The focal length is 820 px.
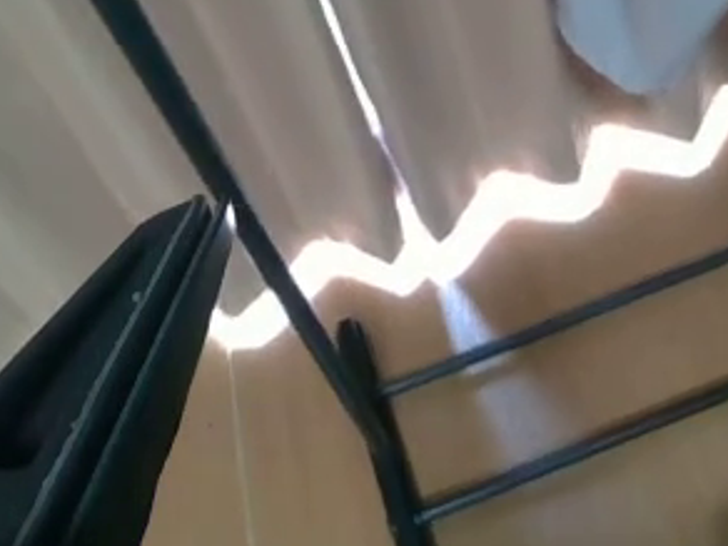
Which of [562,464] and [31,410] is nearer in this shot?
[31,410]

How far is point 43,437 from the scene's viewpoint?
0.400ft

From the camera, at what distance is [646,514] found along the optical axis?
2.587 ft

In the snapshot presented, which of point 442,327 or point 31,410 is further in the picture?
point 442,327

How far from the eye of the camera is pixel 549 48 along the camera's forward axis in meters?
0.871

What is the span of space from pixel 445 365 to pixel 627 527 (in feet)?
0.902

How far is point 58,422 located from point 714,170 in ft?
3.340

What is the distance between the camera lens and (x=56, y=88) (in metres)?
0.804

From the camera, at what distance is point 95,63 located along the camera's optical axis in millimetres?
784

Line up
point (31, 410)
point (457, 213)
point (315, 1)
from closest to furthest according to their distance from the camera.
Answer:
point (31, 410) < point (315, 1) < point (457, 213)

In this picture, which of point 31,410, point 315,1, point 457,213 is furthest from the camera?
point 457,213

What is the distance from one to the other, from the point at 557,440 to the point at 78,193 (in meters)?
0.581

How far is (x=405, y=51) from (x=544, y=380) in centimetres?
39.6

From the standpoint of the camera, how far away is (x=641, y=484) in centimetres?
80.6

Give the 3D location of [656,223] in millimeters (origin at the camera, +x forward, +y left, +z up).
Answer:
(978, -368, 63)

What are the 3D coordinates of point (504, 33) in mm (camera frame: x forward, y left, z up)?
(859, -153, 261)

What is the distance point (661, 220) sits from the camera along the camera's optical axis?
3.209 feet

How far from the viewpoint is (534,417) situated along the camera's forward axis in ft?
2.900

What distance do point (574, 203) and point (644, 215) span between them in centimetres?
9.2

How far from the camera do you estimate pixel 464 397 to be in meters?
0.923

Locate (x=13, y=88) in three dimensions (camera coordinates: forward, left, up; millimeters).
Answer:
(799, 329, 176)
